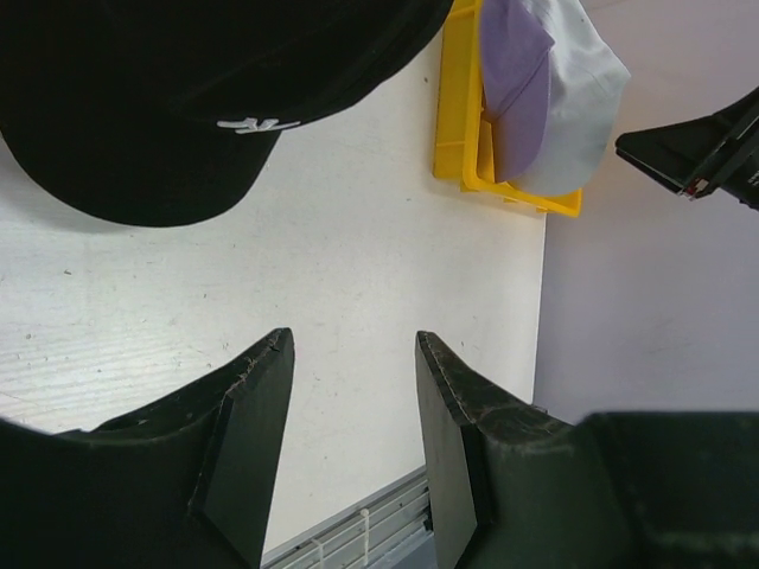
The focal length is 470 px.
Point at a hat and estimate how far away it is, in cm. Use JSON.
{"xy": [515, 44], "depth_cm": 46.4}
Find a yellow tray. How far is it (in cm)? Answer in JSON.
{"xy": [463, 136], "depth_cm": 51.9}
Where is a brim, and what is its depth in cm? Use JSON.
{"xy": [520, 127], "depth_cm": 49.1}
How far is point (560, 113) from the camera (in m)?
0.505
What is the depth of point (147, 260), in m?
0.323
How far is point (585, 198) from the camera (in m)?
0.834
